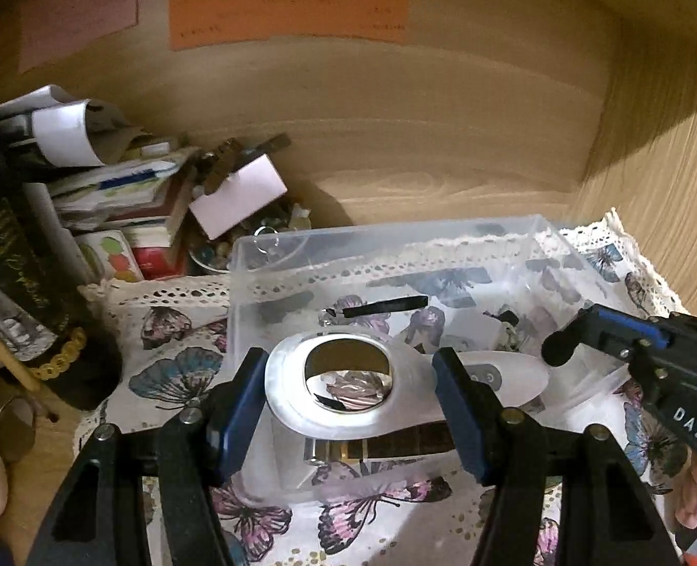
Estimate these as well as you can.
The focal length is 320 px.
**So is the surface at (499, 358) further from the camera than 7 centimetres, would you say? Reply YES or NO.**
YES.

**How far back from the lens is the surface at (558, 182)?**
About 36.8 centimetres.

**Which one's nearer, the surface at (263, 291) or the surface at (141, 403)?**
The surface at (141, 403).

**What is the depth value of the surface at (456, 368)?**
About 9.9 centimetres.

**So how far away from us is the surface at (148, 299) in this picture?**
About 20.6 centimetres.

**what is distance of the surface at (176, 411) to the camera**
About 17.3 centimetres.

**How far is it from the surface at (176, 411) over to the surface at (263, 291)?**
About 11.2 centimetres.

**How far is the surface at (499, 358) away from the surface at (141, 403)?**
About 22.4 centimetres.

